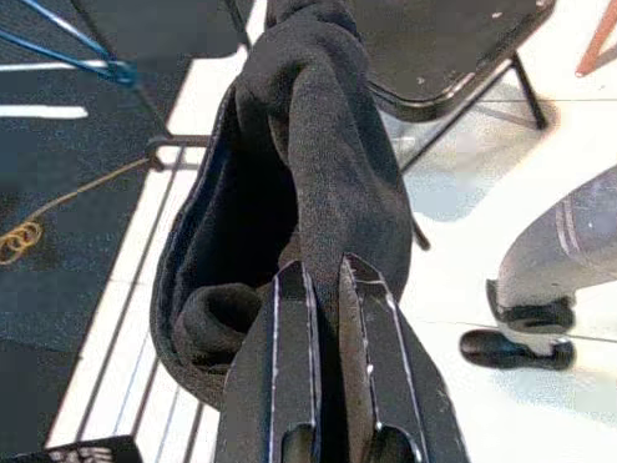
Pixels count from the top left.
* **the spot at (38, 316) or the spot at (229, 94) in front:** The spot at (229, 94).
* **straight-line distance the spot at (395, 340) to the spot at (234, 102):** 10.6 centimetres.
* **depth of the spot at (117, 275):** 108.7 centimetres.
* **distance the spot at (117, 275) to the spot at (470, 155):** 80.2 centimetres.
* **closer one (the spot at (395, 340), the spot at (359, 217)):** The spot at (395, 340).
